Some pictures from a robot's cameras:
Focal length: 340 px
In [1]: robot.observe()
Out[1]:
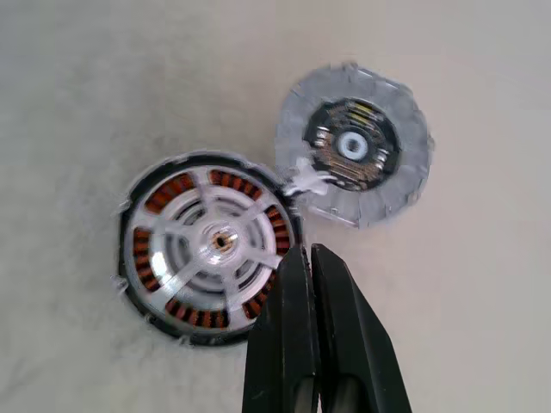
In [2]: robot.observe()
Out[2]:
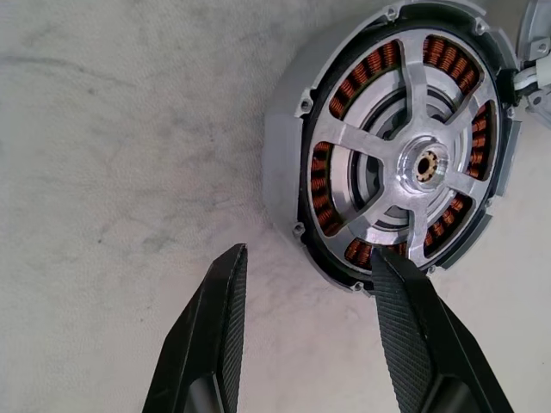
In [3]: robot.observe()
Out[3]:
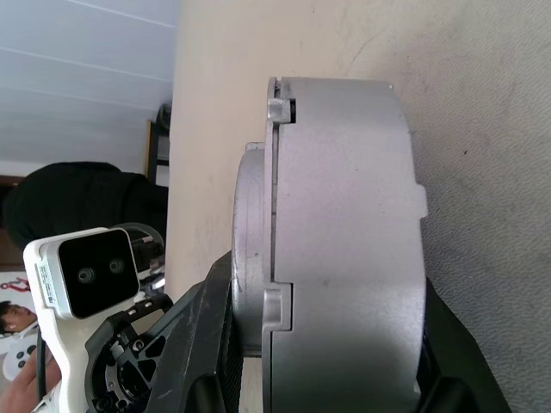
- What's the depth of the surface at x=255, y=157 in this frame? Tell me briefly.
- It's roughly 8.4 cm from the lens.
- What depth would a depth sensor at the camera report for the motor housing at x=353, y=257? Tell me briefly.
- The camera is 5.9 cm from the motor housing at x=353, y=257.
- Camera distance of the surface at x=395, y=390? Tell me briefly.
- Roughly 6.0 cm from the viewpoint.
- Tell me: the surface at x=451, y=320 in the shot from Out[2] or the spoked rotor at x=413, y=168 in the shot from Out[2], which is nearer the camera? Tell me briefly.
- The surface at x=451, y=320 in the shot from Out[2], it seems.
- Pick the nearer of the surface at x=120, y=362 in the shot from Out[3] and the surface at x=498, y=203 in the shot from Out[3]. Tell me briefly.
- It's the surface at x=498, y=203 in the shot from Out[3].
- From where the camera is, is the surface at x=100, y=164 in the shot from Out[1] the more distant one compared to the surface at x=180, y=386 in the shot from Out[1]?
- yes
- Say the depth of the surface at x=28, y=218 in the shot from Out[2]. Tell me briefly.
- Around 10.0 cm.
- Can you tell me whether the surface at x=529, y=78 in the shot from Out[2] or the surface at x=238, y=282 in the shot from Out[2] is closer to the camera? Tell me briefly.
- The surface at x=238, y=282 in the shot from Out[2], I think.
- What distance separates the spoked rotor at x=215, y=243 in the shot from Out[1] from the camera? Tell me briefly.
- The depth is 15.2 cm.
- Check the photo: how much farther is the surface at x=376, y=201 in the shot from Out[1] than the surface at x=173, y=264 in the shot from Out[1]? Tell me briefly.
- Approximately 2.6 cm.
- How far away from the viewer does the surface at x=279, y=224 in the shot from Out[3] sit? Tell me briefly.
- 6.2 cm from the camera.
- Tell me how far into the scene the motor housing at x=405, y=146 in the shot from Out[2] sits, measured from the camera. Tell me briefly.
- The motor housing at x=405, y=146 in the shot from Out[2] sits about 11.5 cm away.
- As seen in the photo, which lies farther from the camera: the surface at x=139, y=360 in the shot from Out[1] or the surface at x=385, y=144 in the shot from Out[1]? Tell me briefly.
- The surface at x=385, y=144 in the shot from Out[1] is further.
